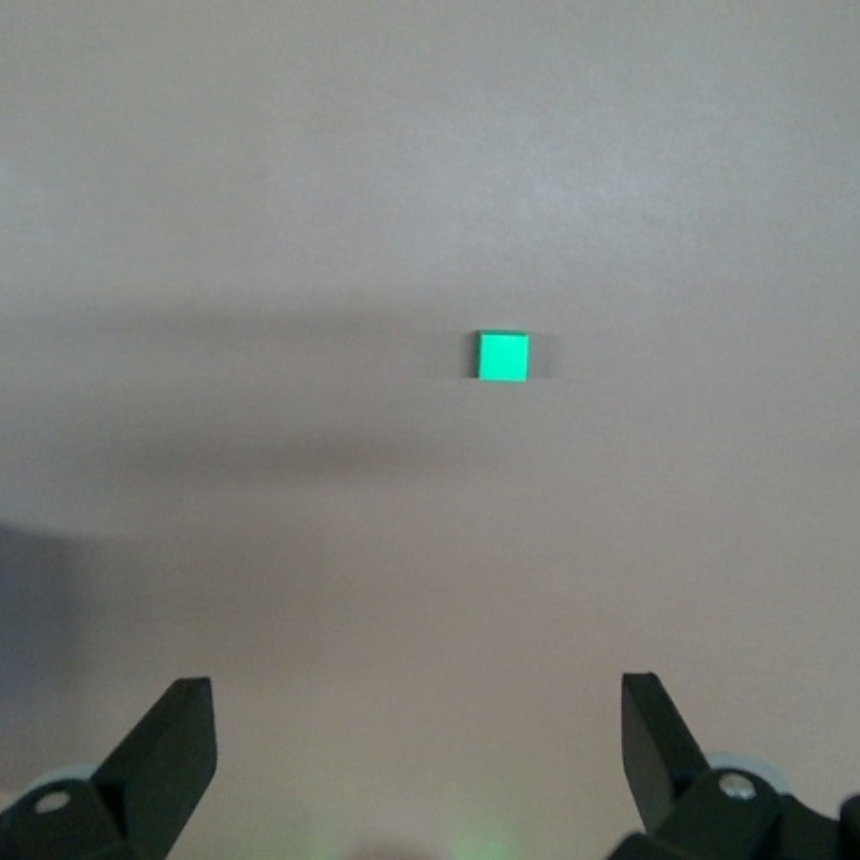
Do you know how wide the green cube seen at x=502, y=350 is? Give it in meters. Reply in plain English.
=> The physical width of the green cube seen at x=502, y=350 comes out to 0.037 meters.
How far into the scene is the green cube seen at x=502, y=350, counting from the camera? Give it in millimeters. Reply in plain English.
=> The camera is separated from the green cube seen at x=502, y=350 by 529 millimeters.
